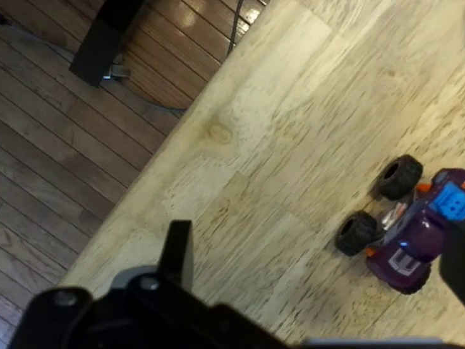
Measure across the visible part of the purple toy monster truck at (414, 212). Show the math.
Real span ~ 6.6 cm
Edge pixels: (371, 270), (447, 169)
Span in the image = sqrt((447 - 371)**2 + (270 - 169)**2) = 126 px
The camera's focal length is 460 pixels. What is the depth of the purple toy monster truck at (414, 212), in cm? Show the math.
Distance from the camera = focal length * real span / span in the image = 460 * 6.6 / 126 = 24.1 cm
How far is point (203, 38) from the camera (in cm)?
113.6
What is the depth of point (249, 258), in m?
0.289
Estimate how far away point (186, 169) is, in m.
0.280
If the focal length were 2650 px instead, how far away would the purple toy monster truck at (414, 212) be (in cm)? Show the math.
Distance from the camera = focal length * real span / span in the image = 2650 * 6.6 / 126 = 138.8 cm
